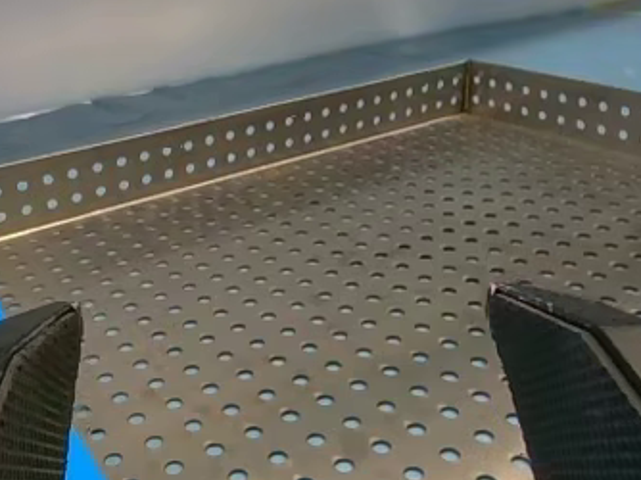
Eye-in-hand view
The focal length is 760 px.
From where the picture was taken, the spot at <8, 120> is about 711mm away.
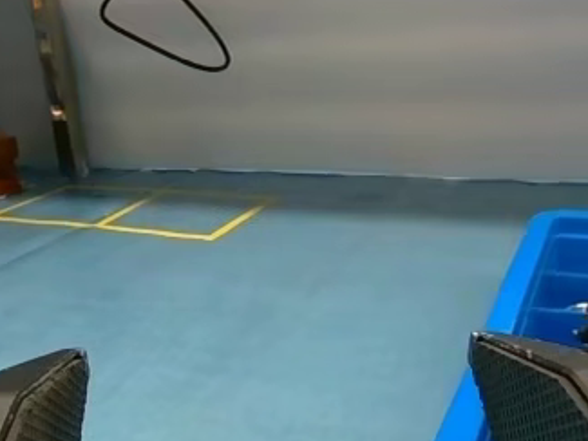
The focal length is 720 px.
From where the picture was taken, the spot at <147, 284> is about 602mm away.
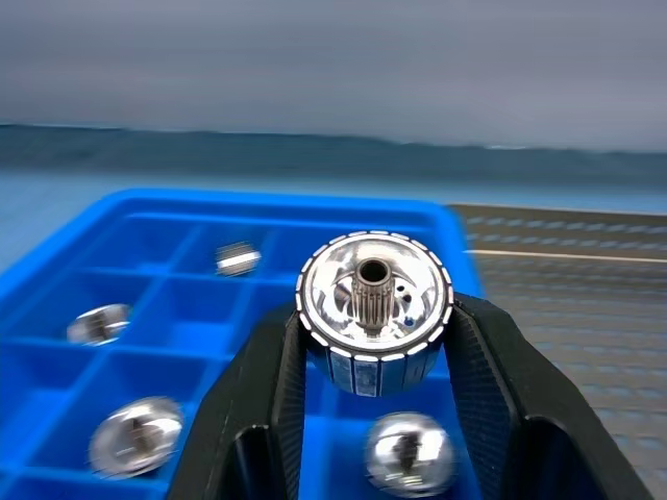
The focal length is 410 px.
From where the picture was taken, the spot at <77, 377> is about 206mm away.
